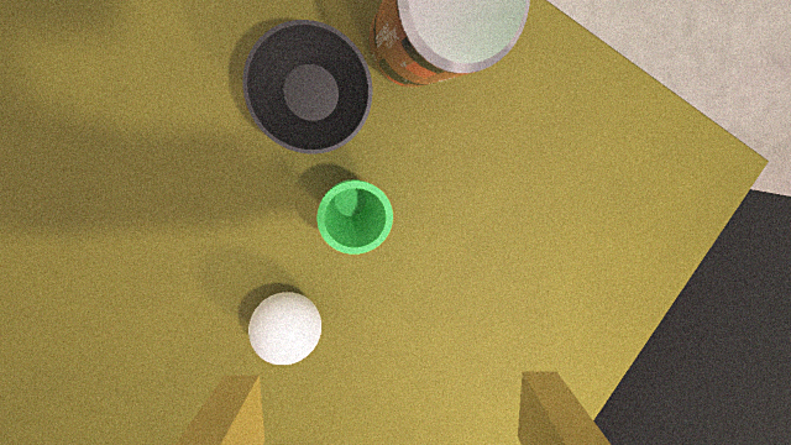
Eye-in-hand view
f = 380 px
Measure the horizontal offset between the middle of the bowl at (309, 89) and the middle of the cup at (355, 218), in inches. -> 4
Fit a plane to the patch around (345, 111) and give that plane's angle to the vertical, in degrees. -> 29
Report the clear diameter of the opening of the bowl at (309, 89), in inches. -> 3
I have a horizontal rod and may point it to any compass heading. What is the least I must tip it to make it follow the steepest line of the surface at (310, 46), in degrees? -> 62
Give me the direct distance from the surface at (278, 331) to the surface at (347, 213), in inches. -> 4
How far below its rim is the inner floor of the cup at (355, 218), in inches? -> 2
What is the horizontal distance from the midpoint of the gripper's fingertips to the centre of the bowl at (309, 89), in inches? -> 4
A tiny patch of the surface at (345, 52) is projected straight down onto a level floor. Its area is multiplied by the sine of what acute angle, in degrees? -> 21
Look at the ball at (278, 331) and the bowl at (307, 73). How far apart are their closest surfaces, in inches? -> 5
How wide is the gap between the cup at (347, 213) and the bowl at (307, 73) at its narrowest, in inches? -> 1
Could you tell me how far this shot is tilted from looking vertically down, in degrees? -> 19
